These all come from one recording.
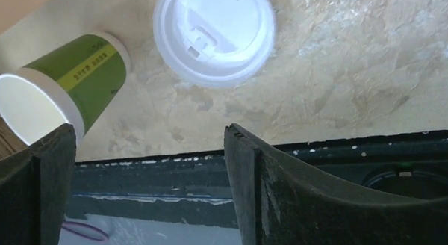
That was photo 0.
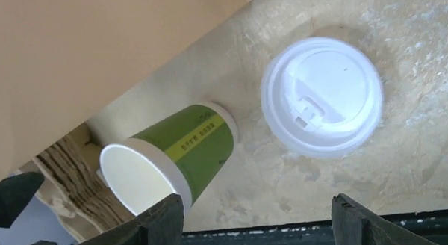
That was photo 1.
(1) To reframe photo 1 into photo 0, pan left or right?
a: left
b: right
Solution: b
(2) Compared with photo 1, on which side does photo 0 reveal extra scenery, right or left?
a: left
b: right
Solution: b
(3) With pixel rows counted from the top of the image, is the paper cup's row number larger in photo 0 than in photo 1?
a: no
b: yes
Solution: a
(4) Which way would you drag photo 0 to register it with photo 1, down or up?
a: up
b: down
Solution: b
